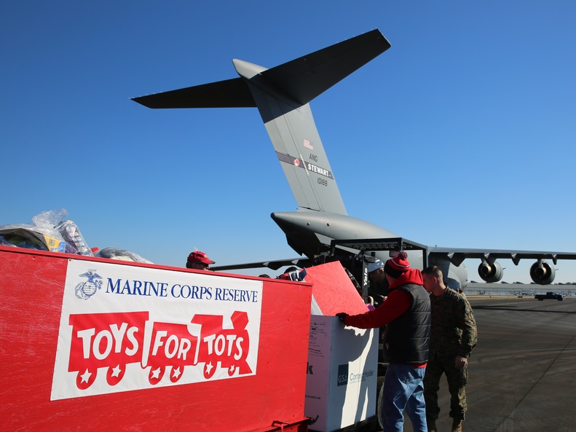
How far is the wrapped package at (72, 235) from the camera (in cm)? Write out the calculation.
Endpoints: (61, 220), (82, 255)
True size ~ 28.0 cm
Size in the image = sqrt((82 - 61)**2 + (255 - 220)**2) = 41 px
Focal length ~ 430 px
Distance from the camera = focal length * true size / size in the image = 430 * 28.0 / 41 = 293.7 cm
